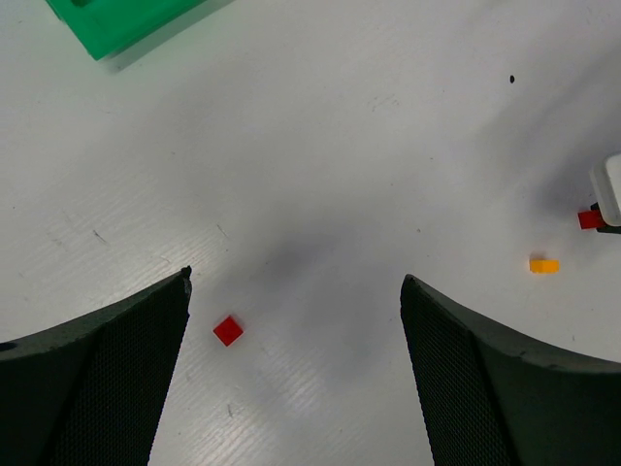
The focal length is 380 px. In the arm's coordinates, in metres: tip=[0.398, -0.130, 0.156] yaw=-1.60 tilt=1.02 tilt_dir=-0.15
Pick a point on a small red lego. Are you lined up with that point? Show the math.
Small red lego: at (227, 330)
Going straight down, the gripper lands at: (268, 281)
Error right in the image ≈ -0.029 m
Error up in the image ≈ -0.036 m
Image right, in the arm's axes = (cos(yaw), sin(yaw)) = (cos(-1.60), sin(-1.60)) = (-0.029, -1.000)
Image up, in the arm's axes = (-sin(yaw), cos(yaw)) = (1.000, -0.029)
Move = error right × image right + error up × image up = -0.029 × (-0.029, -1.000) + (-0.036) × (1.000, -0.029) = (-0.035, 0.030) m
Target = tip + move = (0.398, -0.130) + (-0.035, 0.030) = (0.363, -0.100) m
Distance to move = √((-0.035)² + 0.030²) = 0.046 m
Lined up (within 0.02 m)? 0.046 ≥ 0.02, so no
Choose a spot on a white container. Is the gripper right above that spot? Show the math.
White container: at (606, 172)
Going straight down, the gripper lands at: (268, 281)
Error right in the image ≈ 0.180 m
Error up in the image ≈ 0.062 m
Image right, in the arm's axes = (cos(yaw), sin(yaw)) = (cos(-1.60), sin(-1.60)) = (-0.029, -1.000)
Image up, in the arm's axes = (-sin(yaw), cos(yaw)) = (1.000, -0.029)
Move = error right × image right + error up × image up = 0.180 × (-0.029, -1.000) + 0.062 × (1.000, -0.029) = (0.057, -0.182) m
Target = tip + move = (0.398, -0.130) + (0.057, -0.182) = (0.455, -0.312) m
Distance to move = √(0.057² + (-0.182)²) = 0.191 m
Lined up (within 0.02 m)? 0.191 ≥ 0.02, so no
